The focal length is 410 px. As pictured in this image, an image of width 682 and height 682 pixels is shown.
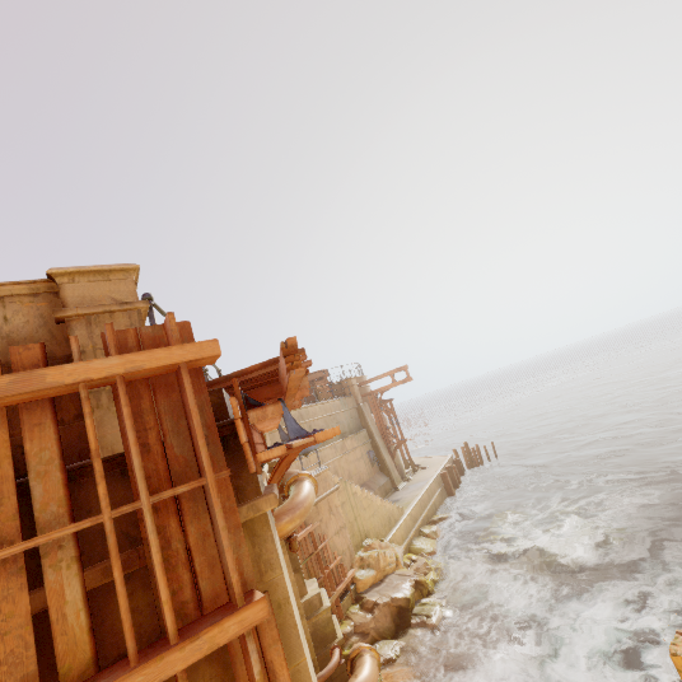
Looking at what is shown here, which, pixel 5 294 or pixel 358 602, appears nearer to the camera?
pixel 5 294

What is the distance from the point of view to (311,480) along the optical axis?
896 cm

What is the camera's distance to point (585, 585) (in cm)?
1187

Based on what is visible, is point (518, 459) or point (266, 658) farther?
point (518, 459)

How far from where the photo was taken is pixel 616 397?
1680 inches

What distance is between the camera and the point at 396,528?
54.2 feet

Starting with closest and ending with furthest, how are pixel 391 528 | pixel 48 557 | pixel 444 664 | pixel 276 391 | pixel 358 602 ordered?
pixel 48 557 < pixel 276 391 < pixel 444 664 < pixel 358 602 < pixel 391 528

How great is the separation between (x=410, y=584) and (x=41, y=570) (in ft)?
41.6

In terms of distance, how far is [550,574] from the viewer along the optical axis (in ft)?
42.3

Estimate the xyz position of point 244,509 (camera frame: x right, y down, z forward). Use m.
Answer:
(-0.74, 1.31, 3.26)

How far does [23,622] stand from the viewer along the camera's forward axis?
2.53 m

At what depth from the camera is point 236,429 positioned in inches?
138

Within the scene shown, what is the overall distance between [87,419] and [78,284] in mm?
1173

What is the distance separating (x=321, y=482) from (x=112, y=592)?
35.6ft

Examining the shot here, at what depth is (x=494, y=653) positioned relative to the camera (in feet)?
33.3

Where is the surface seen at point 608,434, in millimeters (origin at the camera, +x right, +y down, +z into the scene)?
(19525, 6799, 29018)

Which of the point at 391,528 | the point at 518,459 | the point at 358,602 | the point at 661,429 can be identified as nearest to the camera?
the point at 358,602

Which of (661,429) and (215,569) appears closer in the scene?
(215,569)

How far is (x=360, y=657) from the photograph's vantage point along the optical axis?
8.81 m

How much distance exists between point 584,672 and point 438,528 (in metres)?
10.2

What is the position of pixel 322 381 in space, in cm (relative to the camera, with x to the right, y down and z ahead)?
(-105, 239, 2462)

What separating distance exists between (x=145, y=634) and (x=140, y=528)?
664mm

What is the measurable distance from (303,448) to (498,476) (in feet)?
92.0
